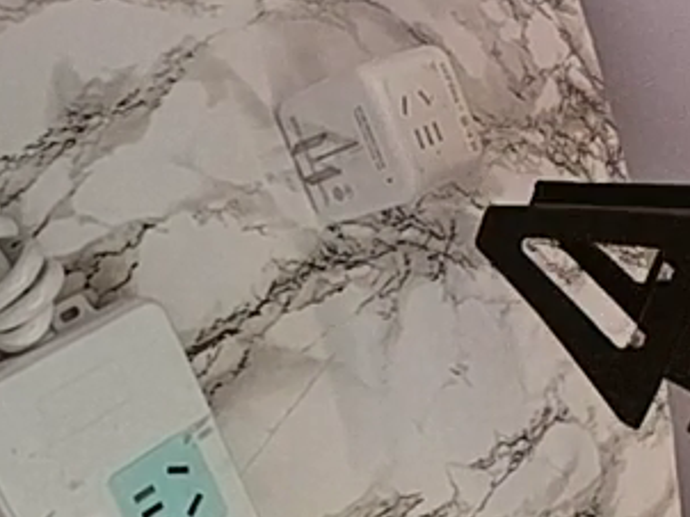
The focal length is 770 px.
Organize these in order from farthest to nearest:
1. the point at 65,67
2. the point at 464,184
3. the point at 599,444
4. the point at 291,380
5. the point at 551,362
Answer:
the point at 599,444 → the point at 551,362 → the point at 464,184 → the point at 291,380 → the point at 65,67

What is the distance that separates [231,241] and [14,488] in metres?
0.14

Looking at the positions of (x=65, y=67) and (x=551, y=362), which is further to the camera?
(x=551, y=362)

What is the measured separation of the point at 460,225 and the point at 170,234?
17.5cm

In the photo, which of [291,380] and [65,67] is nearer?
[65,67]

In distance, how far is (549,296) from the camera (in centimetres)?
24.1

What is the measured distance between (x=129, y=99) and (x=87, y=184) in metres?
0.04

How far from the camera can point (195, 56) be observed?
305 millimetres

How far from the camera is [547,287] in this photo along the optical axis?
0.24 m

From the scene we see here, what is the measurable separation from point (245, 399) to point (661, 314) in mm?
158

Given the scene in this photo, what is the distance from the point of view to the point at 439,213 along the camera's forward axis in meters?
0.39

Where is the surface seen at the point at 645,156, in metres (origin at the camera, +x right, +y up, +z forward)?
(0.239, 0.083, 0.582)

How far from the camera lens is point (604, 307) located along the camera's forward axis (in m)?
0.50

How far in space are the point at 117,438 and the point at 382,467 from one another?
150mm

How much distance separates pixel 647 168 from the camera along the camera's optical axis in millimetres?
583

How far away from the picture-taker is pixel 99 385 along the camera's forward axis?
0.22m

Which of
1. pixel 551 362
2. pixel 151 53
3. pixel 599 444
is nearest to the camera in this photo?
pixel 151 53

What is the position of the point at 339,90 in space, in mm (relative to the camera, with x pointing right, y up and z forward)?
(-1, 65, 295)

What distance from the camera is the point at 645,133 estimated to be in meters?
0.58

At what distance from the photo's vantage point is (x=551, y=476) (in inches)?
17.05

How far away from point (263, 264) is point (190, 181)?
4.5cm

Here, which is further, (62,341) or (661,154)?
(661,154)

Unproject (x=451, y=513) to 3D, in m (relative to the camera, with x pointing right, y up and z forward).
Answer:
(0.055, -0.125, 0.367)
